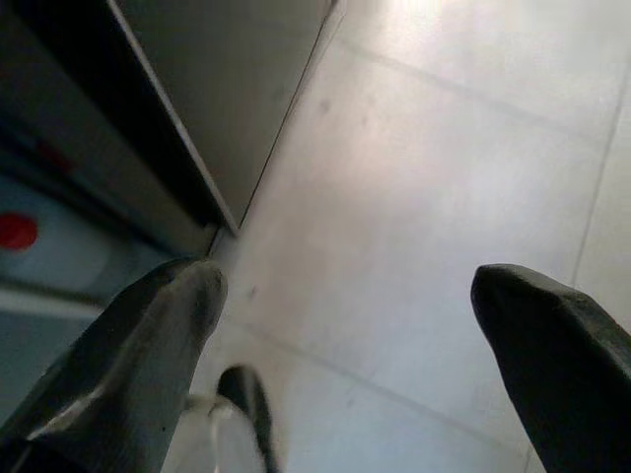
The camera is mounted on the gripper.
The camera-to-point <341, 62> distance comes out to 74.3 centimetres.
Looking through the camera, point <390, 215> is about 66.1 centimetres away.
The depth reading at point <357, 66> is 74.2 centimetres.
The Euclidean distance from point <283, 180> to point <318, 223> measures 9.5 centimetres.
